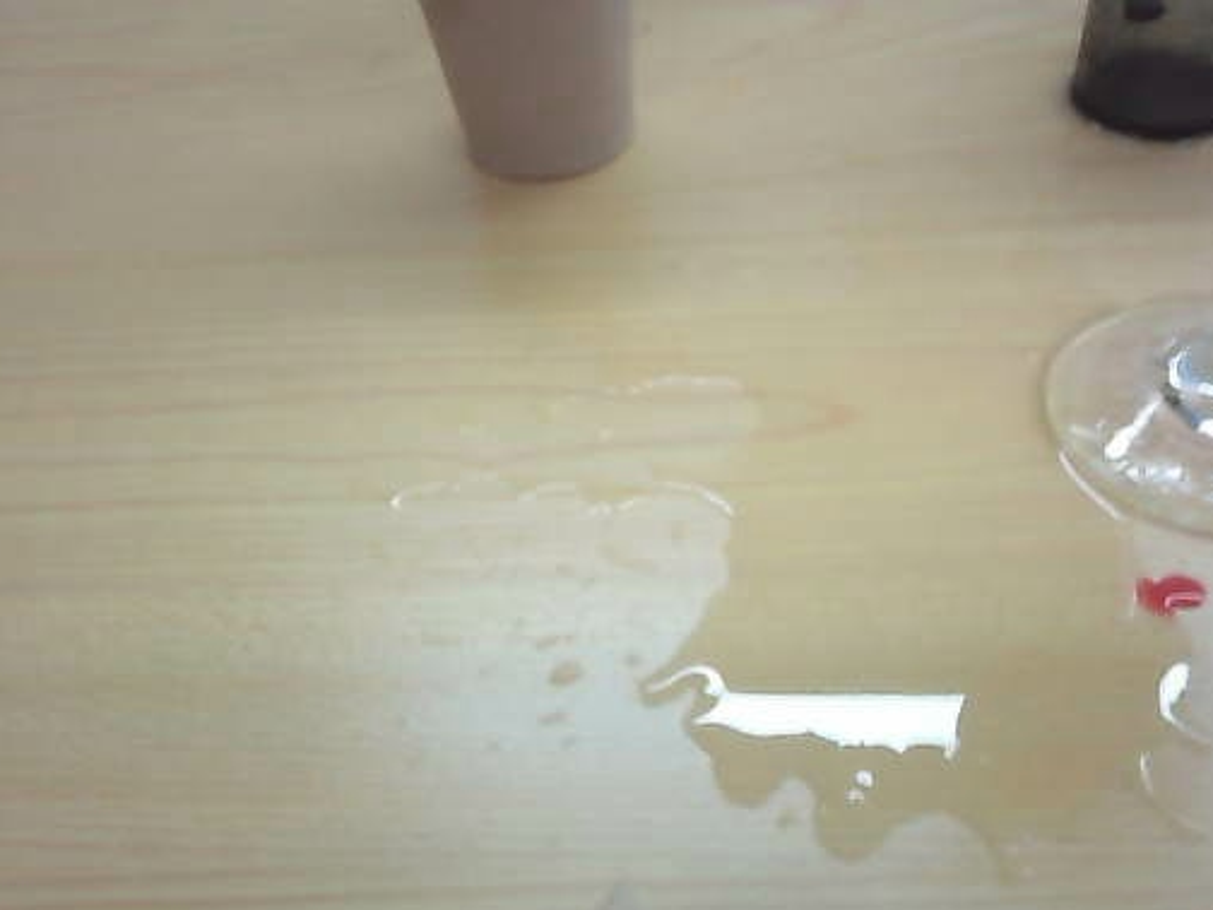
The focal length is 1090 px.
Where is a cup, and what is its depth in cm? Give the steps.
Pixel: (535, 71)
Endpoints: (451, 90), (631, 90)
Apparent size = 631 - 451 = 180 px
True size ≈ 5.3 cm
Depth = focal length * true size / apparent size = 1090 * 5.3 / 180 = 32.1 cm
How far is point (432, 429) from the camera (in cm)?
26.8
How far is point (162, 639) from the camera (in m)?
0.24
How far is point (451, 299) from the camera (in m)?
0.30
